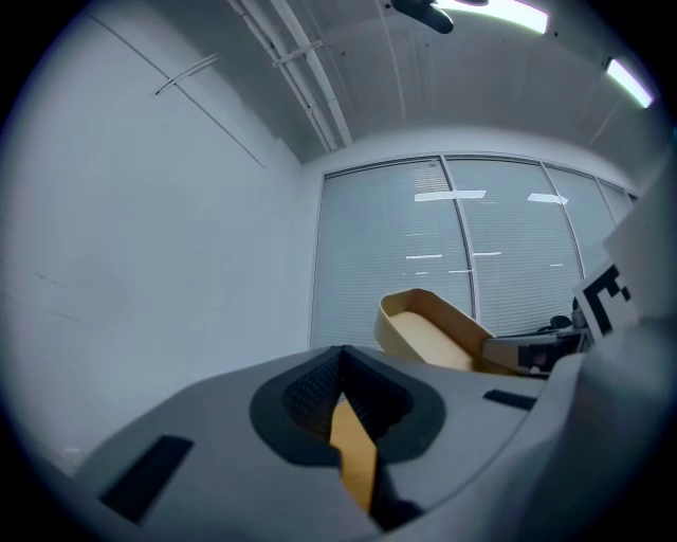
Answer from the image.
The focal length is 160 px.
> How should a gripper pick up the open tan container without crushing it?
Grip its rim gently
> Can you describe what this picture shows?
A fisheye view from a grey gripper with dark textured jaws holding a tan piece, with an open tan container by another mechanical arm, a plain pale wall, and large windows with blinds behind.
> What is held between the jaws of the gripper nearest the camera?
A flat, yellowish-tan strip
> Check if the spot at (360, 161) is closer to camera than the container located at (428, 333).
No
